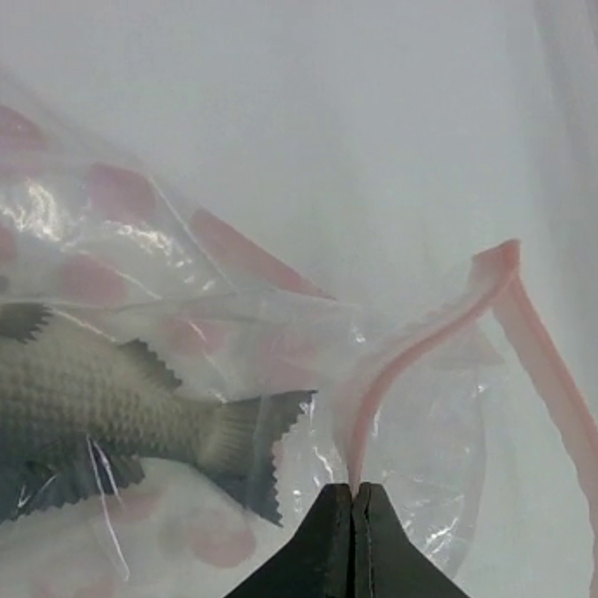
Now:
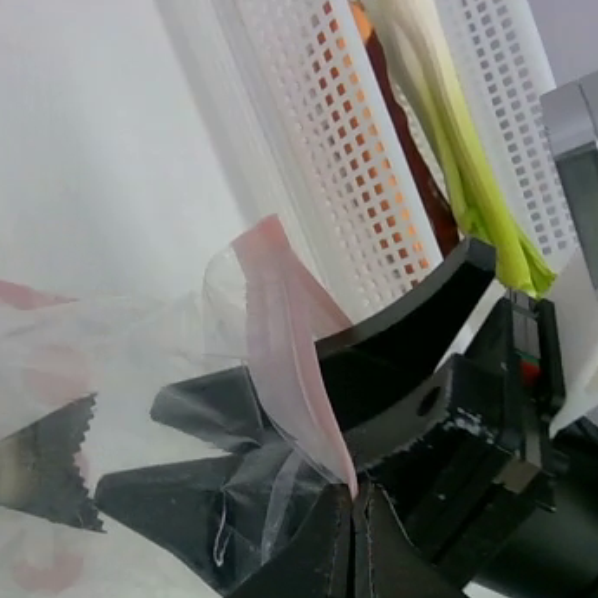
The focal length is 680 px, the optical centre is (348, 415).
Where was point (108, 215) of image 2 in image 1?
[468, 214]
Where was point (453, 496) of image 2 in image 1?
moved
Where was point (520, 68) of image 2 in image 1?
out of view
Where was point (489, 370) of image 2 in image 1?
moved
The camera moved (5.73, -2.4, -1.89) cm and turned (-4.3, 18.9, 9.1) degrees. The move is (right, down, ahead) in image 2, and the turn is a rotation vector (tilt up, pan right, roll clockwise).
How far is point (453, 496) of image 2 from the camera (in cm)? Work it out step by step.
Same point in image 1: it moved, so can't triangulate
Estimated depth ≈ 15.2 cm
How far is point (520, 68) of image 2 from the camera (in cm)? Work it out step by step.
Same point in image 1: out of view, so can't triangulate
Estimated depth ≈ 57.0 cm
